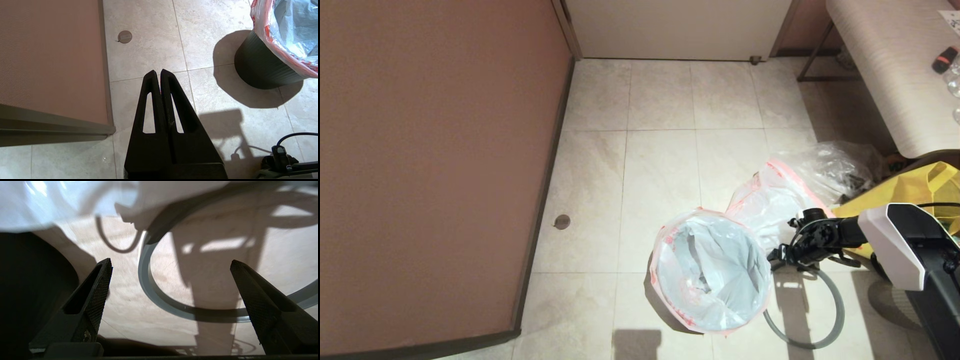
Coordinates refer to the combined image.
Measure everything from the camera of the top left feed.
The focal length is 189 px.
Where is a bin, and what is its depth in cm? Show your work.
Location: (260, 65)
Endpoints: (239, 47), (281, 86)
Size in pixels = sqrt((281 - 239)^2 + (86 - 47)^2) = 57 px
Physical size: about 17.7 cm
Depth = focal length * physical size / size in pixels = 189 * 17.7 / 57 = 58.7 cm
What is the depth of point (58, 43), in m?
0.328
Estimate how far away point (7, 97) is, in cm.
19.1
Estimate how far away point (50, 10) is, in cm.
31.4
